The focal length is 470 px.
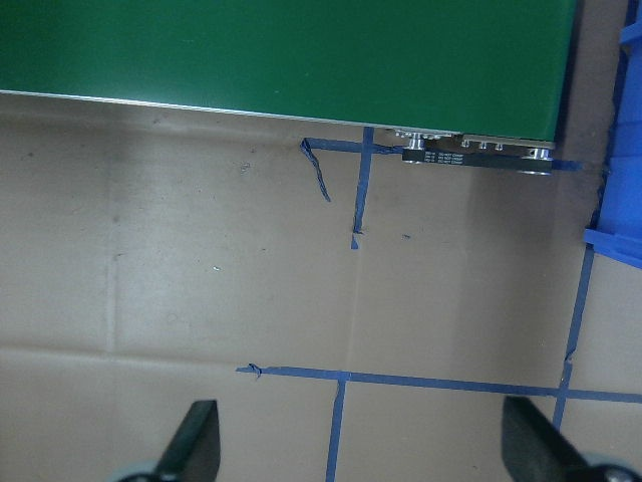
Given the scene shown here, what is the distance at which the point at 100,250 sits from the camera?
1.559 feet

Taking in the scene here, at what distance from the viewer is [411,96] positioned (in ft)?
1.26

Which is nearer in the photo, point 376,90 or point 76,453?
point 376,90

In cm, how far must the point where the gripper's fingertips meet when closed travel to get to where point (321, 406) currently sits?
36.5

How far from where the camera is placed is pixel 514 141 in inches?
15.16

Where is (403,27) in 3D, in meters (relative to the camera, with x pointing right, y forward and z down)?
(0.065, 0.375, -0.172)

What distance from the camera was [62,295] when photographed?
1.586 feet

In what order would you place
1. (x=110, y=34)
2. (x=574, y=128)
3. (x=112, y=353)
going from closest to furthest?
1. (x=110, y=34)
2. (x=574, y=128)
3. (x=112, y=353)

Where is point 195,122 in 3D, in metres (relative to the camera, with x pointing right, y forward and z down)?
(-0.125, 0.454, -0.116)

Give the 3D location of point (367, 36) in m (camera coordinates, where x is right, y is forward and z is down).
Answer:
(0.036, 0.376, -0.165)

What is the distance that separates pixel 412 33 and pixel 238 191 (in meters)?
0.22

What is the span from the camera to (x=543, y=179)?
464 mm

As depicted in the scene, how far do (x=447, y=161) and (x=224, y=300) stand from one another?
0.26 metres

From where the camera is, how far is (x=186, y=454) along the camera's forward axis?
0.11 m

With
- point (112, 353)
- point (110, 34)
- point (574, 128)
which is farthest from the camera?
point (112, 353)

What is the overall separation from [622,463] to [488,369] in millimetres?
195

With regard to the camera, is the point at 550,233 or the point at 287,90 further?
the point at 550,233

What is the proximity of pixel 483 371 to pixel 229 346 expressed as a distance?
0.27 m

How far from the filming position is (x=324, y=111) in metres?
0.39

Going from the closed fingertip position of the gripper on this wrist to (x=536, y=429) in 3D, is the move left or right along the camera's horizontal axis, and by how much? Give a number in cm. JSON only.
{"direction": "right", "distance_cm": 4.5}

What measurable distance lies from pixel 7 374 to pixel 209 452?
0.48 m

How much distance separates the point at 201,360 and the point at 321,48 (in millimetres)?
332

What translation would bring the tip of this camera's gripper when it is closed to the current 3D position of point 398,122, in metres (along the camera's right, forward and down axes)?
(0.051, 0.226, -0.156)

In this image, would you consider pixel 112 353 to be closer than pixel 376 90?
No

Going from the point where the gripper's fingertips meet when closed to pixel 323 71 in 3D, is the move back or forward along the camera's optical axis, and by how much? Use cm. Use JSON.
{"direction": "forward", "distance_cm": 22.0}

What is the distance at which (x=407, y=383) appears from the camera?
1.639 feet

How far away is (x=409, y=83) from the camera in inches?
15.05
